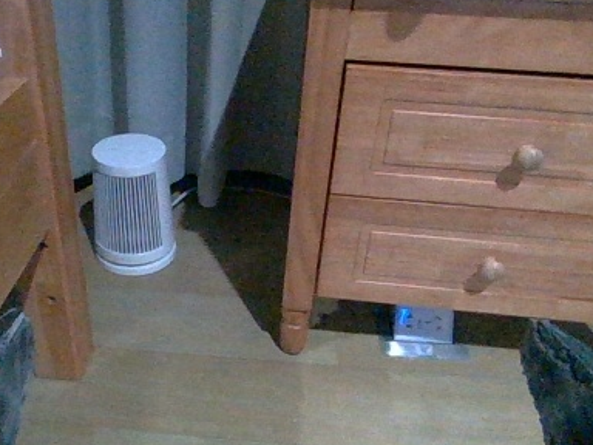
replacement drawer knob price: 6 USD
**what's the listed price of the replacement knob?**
The replacement knob is listed at 6 USD.

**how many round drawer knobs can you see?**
two knobs

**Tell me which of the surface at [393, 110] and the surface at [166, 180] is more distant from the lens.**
The surface at [166, 180] is deeper.

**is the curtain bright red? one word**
No

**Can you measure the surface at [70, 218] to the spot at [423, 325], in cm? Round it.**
It comes to 47 cm.

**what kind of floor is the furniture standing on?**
It's standing on a light wood-look floor.

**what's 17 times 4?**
68

